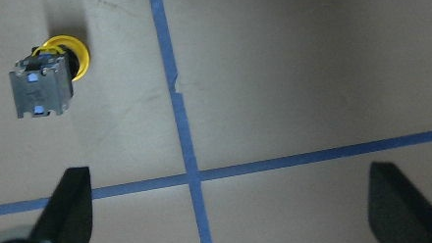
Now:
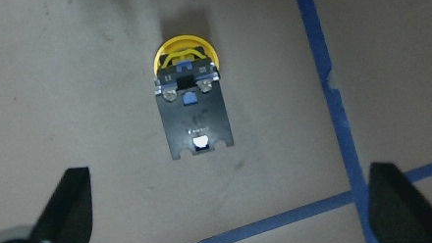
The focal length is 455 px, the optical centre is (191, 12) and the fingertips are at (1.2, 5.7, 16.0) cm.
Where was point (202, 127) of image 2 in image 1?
[40, 99]
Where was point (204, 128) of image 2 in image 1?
[41, 100]
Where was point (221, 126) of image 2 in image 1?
[53, 101]
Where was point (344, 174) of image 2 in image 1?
[181, 160]
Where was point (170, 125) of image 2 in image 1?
[17, 94]
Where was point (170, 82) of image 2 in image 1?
[25, 65]
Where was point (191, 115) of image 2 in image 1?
[33, 89]
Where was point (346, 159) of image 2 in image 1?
[183, 148]
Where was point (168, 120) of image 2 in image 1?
[16, 90]
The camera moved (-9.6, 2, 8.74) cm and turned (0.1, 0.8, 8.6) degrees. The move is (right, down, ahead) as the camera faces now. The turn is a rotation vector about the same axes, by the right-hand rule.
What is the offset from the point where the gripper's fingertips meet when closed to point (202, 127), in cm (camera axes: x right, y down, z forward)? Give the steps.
Same point in image 1: (40, 99)
Lens distortion: small
Without the rotation = (40, 99) rotated by (-0.1, -0.8, -8.6) degrees = (48, 122)
Disparity in x = 48 − 202 = -154 px
Pixels from centre = 48 − 191 = -143 px
Depth = (focal length × move right − pixels from centre × move ahead) ÷ disparity = (455 × (-9.6) − (-143) × 8.74) ÷ (-154) = (-4368 − (-1249.82)) ÷ (-154) = -3118.18 ÷ (-154) = 20.2 cm
Right of the camera = (x − centre x) × depth ÷ focal length = (202 − 191) × 20.2 ÷ 455 = 0.5 cm
Down from the camera = (y − centre y) × depth ÷ focal length = (127 − 12) × 20.2 ÷ 455 = 5.1 cm
Offset = (right, down, depth) − fingertips = (0.5, 5.1, 20.2) − (1.2, 5.7, 16.0) = (-0.7, -0.6, 4.2) cm
Is that point where the fingertips would close? no
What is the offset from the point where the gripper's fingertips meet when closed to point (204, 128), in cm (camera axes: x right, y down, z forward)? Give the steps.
Same point in image 1: (41, 100)
Lens distortion: small
Without the rotation = (41, 100) rotated by (-0.1, -0.8, -8.6) degrees = (49, 123)
Disparity in x = 49 − 204 = -155 px
Pixels from centre = 49 − 191 = -142 px
Depth = (focal length × move right − pixels from centre × move ahead) ÷ disparity = (455 × (-9.6) − (-142) × 8.74) ÷ (-155) = (-4368 − (-1241.08)) ÷ (-155) = -3126.92 ÷ (-155) = 20.2 cm
Right of the camera = (x − centre x) × depth ÷ focal length = (204 − 191) × 20.2 ÷ 455 = 0.6 cm
Down from the camera = (y − centre y) × depth ÷ focal length = (128 − 12) × 20.2 ÷ 455 = 5.1 cm
Offset = (right, down, depth) − fingertips = (0.6, 5.1, 20.2) − (1.2, 5.7, 16.0) = (-0.6, -0.6, 4.2) cm
Is that point where the fingertips would close? no
